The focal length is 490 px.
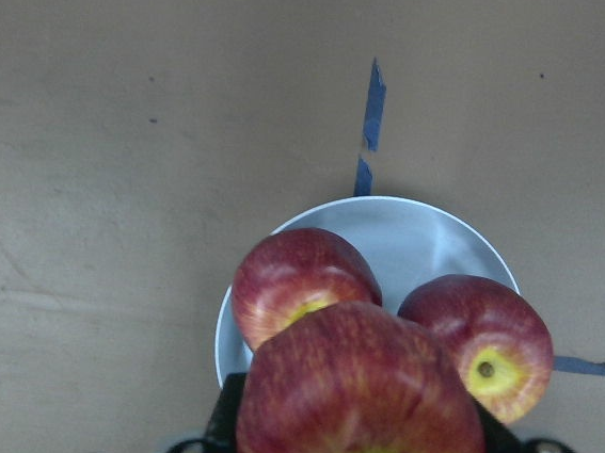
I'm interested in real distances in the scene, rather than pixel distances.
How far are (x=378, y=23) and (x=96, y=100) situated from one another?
6.64 inches

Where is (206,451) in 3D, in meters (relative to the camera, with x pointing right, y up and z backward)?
(-0.022, -0.051, -0.112)

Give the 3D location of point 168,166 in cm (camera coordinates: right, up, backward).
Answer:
(-8.0, 3.6, -29.3)

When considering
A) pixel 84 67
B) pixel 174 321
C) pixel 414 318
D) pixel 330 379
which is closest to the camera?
pixel 330 379

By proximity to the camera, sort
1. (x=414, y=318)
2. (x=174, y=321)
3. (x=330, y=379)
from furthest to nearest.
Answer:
(x=174, y=321) → (x=414, y=318) → (x=330, y=379)

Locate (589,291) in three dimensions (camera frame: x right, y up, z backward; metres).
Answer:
(0.179, -0.041, -0.306)

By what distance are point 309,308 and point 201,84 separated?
145mm

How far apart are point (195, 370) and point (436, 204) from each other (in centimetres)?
18.3

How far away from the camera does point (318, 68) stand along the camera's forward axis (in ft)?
0.929

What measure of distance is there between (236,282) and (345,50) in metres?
0.146

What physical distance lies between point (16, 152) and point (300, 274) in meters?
0.189

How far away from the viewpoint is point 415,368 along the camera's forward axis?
11.3 cm

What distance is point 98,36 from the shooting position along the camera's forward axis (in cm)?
28.0

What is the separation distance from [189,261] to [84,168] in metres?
0.082

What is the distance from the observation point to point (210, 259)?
303 mm

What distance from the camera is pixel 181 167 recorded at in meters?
0.293

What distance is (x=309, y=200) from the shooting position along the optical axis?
11.67 inches

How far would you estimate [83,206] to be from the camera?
297 mm

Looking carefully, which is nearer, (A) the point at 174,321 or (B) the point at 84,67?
(B) the point at 84,67

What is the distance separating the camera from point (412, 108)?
0.287 m

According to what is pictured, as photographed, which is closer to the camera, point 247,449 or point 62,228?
point 247,449

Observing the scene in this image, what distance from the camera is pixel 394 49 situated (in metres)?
0.281

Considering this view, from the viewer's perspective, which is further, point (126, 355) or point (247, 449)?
point (126, 355)
